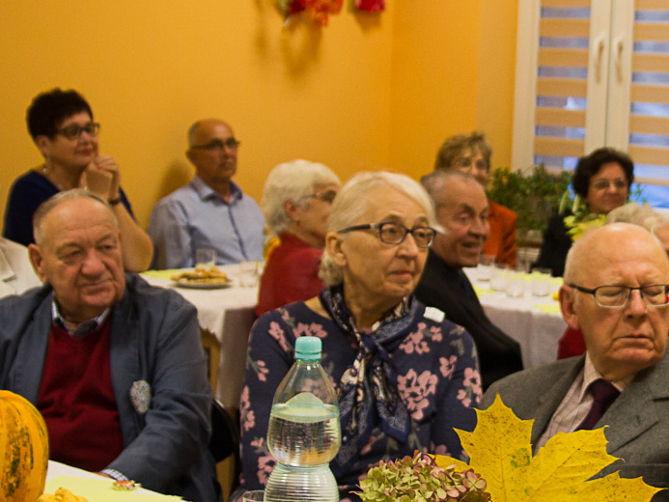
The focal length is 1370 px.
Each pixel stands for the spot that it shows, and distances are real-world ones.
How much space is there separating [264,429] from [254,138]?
4388 mm

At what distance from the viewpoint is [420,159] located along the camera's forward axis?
787cm

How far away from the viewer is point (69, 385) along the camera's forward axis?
320cm

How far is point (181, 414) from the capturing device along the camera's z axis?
3.11 m

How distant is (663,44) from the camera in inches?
289

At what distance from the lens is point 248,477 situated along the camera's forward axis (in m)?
2.88

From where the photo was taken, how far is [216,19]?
692cm

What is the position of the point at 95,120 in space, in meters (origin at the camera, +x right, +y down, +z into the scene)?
(-1.08, -0.59, 6.41)

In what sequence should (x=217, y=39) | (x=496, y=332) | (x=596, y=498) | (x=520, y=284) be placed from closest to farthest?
(x=596, y=498), (x=496, y=332), (x=520, y=284), (x=217, y=39)

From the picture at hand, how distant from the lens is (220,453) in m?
3.46

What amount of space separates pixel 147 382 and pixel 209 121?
12.1 ft

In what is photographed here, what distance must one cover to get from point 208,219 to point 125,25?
98 centimetres

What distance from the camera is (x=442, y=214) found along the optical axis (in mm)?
4682

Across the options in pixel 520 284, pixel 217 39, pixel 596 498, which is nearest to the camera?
pixel 596 498

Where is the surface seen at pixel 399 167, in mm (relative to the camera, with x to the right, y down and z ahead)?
(382, -486, 8000)

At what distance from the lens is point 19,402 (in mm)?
2380

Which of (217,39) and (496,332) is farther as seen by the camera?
(217,39)

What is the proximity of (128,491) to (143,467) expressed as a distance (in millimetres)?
405

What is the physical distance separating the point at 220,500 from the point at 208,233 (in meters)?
2.84

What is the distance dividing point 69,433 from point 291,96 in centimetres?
437

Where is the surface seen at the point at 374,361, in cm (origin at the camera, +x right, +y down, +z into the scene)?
(9, 24, 294)

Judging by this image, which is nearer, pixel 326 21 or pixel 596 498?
pixel 596 498
